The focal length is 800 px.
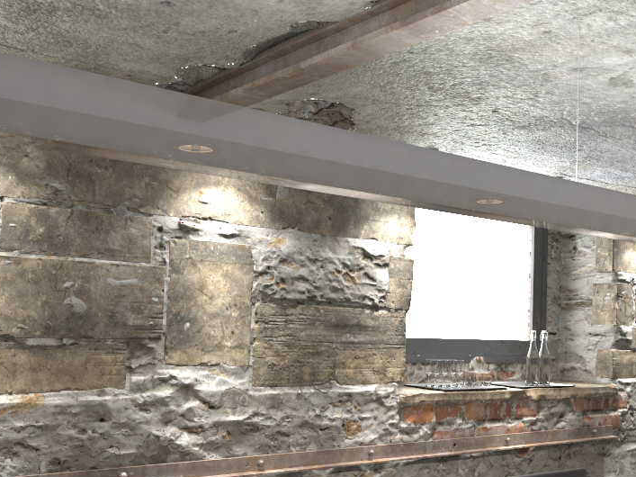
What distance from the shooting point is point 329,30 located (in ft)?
6.99

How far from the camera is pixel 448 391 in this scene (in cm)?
374

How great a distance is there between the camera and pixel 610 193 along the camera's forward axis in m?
2.01

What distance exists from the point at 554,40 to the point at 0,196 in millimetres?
1770

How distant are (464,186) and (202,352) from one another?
1.60 meters

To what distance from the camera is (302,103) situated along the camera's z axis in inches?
116

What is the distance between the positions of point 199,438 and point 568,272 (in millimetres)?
2805

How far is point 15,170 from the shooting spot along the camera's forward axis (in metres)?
2.65

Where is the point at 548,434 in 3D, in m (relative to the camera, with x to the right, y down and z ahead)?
(1.21, 1.03, 4.12)

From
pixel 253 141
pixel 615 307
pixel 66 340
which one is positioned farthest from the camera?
pixel 615 307

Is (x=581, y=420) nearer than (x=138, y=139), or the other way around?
(x=138, y=139)

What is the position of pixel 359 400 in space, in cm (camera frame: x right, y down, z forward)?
(18, 70, 342)

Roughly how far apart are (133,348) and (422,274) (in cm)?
185

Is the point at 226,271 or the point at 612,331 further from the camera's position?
the point at 612,331

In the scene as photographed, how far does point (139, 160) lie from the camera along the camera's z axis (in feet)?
4.33

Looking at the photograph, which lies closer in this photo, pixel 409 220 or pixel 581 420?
pixel 409 220

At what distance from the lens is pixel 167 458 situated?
289 cm

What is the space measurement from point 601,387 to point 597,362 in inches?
9.6

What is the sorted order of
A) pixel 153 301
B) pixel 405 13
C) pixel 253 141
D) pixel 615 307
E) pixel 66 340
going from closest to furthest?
pixel 253 141
pixel 405 13
pixel 66 340
pixel 153 301
pixel 615 307

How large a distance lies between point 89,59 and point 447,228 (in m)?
2.40

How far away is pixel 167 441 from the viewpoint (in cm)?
288

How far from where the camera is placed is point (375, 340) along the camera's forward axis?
11.5 feet

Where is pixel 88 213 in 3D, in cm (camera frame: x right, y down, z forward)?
(-79, -8, 279)
